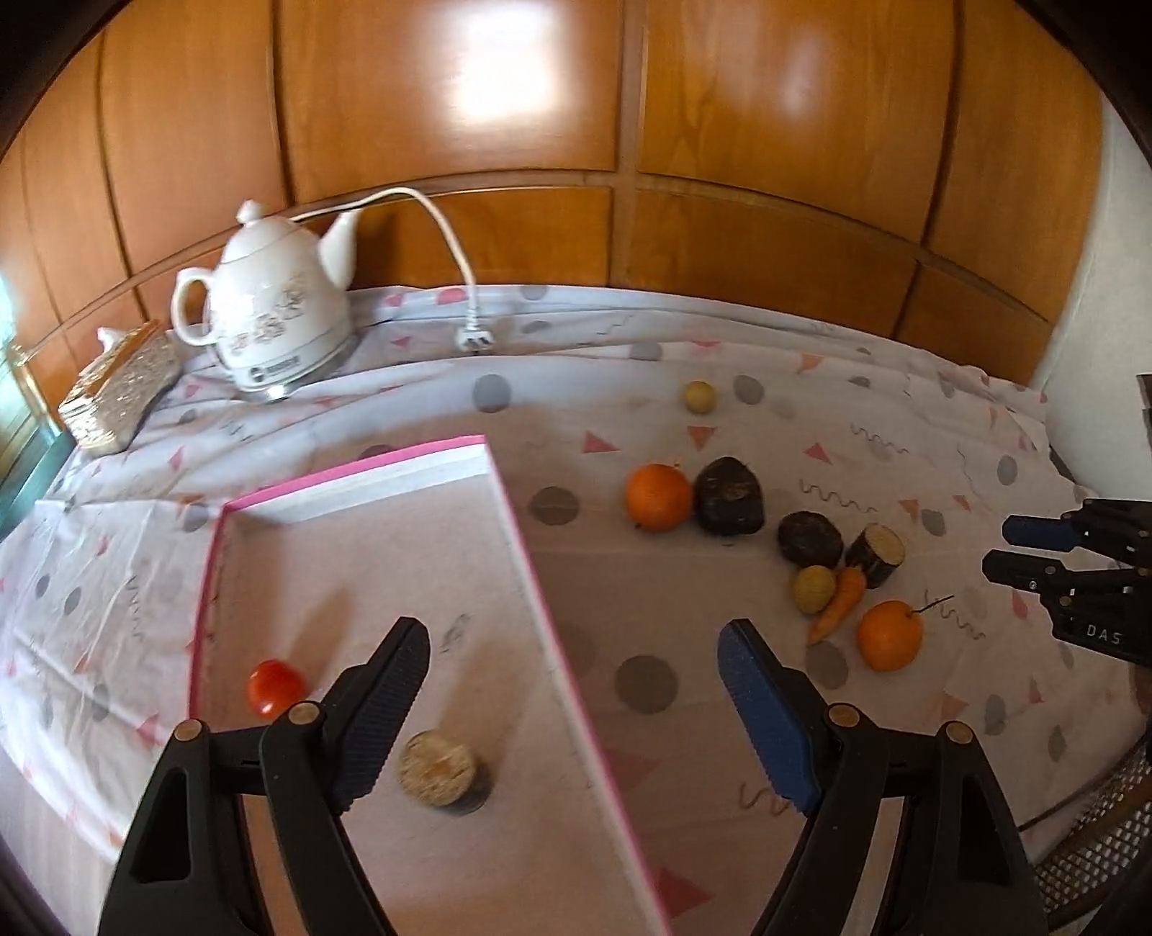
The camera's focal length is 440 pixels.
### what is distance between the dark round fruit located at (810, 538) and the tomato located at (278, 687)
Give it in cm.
About 29.7 cm.

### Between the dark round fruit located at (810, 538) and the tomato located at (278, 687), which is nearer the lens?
Closer: the tomato

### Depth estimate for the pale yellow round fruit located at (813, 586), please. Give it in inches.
Looks like 8.5 in.

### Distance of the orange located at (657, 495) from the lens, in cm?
Roughly 24.3 cm from the viewpoint.

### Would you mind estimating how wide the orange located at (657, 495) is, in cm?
Around 3.8 cm across.

